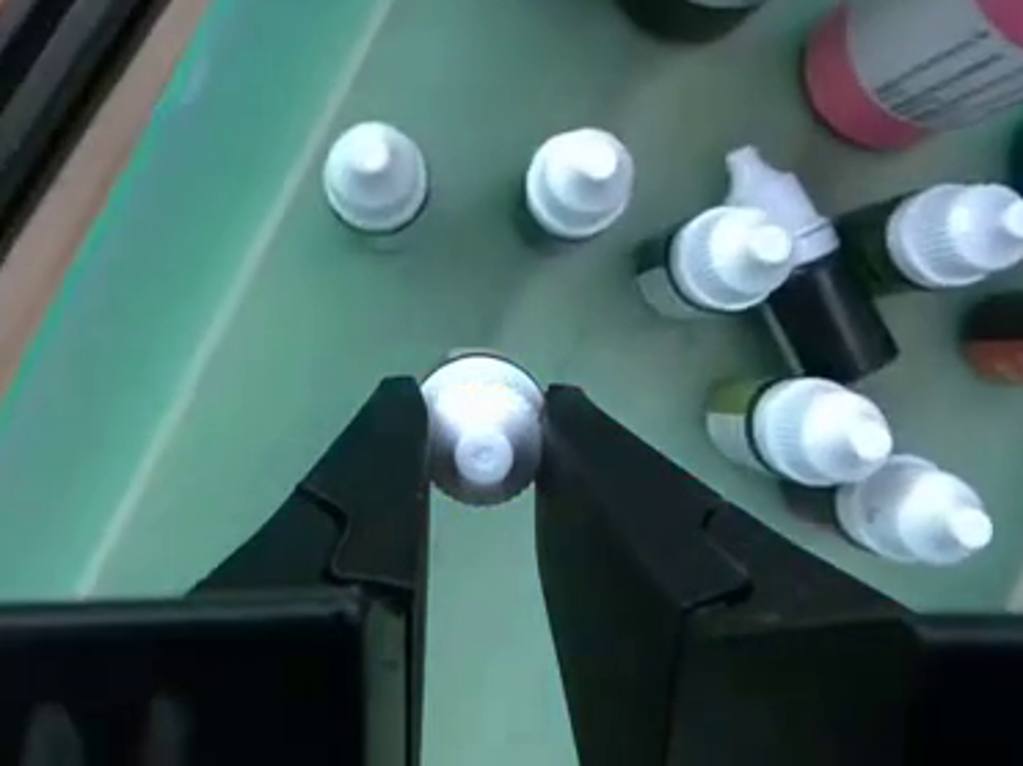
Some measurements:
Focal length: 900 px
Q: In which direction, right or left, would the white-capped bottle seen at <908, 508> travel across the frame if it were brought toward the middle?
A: left
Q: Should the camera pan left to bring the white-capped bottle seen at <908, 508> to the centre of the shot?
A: no
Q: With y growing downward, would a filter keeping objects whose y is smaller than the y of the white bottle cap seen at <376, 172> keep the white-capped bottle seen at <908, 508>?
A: no
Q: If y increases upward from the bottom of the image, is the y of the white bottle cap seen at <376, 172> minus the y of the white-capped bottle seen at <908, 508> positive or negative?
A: positive
